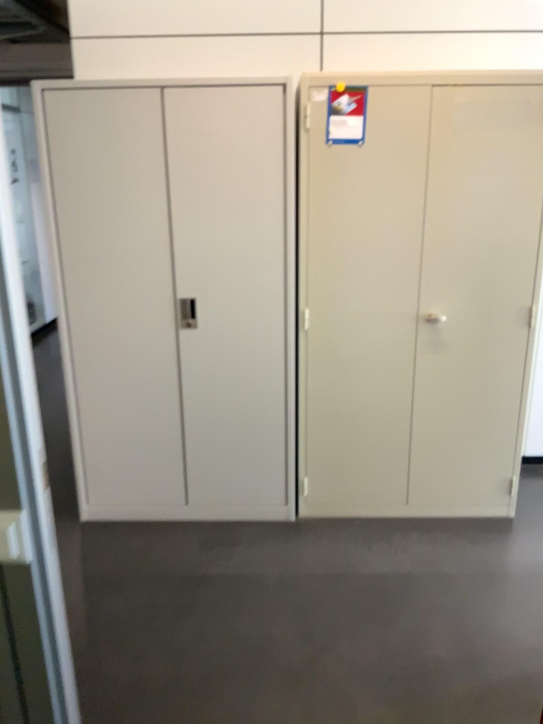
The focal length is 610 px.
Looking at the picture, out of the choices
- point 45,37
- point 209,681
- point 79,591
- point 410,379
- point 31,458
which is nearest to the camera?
point 31,458

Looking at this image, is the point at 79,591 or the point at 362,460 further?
the point at 362,460

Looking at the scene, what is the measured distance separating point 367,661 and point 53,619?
131 centimetres

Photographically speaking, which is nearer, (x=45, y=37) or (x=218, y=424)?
(x=218, y=424)

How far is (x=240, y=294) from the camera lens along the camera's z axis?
255cm

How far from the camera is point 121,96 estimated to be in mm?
2332

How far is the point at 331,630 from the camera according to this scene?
2123 millimetres

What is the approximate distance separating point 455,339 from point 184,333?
1165 millimetres

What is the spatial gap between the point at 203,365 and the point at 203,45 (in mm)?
1444

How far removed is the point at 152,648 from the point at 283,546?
2.47 ft

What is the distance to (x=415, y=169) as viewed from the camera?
7.92ft

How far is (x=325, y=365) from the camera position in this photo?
2662mm

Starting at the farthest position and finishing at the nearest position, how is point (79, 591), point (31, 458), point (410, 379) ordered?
point (410, 379) > point (79, 591) > point (31, 458)

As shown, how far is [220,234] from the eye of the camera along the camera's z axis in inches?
97.5

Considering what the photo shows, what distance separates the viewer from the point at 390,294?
257 cm

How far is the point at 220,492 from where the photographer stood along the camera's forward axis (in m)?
2.83

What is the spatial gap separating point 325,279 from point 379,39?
1159mm

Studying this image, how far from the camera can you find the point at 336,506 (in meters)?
2.85

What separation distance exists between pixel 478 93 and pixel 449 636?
6.52 feet

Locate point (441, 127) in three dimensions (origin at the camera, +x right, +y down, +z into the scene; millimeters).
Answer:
(664, -881, 2369)

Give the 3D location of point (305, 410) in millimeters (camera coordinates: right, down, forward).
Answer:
(157, 250, 2725)

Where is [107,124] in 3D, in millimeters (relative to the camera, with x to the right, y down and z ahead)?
(-632, -891, 2367)
